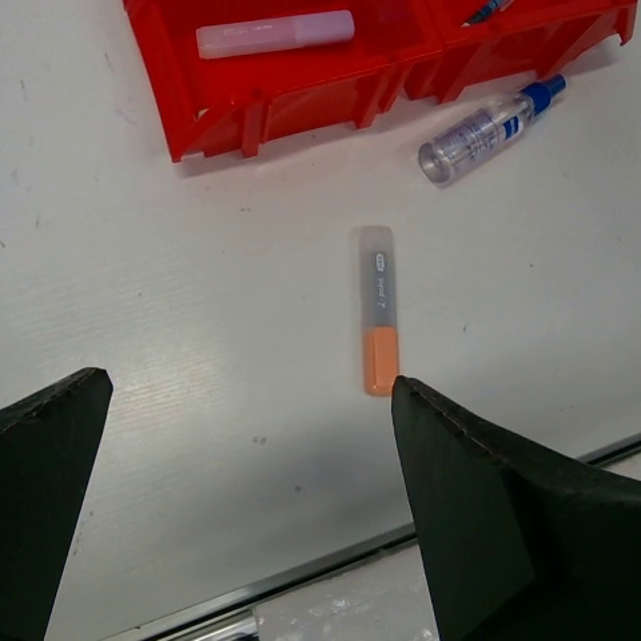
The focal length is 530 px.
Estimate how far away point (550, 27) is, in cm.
35.0
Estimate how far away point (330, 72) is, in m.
0.314
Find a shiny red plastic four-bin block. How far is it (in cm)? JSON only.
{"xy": [225, 106], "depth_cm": 31.0}
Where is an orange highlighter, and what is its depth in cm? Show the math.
Pixel: (377, 239)
Edges: (377, 227), (382, 395)
Apparent span = sqrt((382 - 377)**2 + (395 - 227)**2) = 168 px
Actual span ~ 12.0 cm
Depth = focal length * actual span / apparent span = 530 * 12.0 / 168 = 37.9 cm
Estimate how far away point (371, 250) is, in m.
0.373
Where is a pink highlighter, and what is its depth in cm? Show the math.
Pixel: (293, 32)
Edges: (198, 44), (352, 25)
Apparent span = sqrt((352 - 198)**2 + (44 - 25)**2) = 155 px
Actual span ~ 11.4 cm
Depth = focal length * actual span / apparent span = 530 * 11.4 / 155 = 39.0 cm
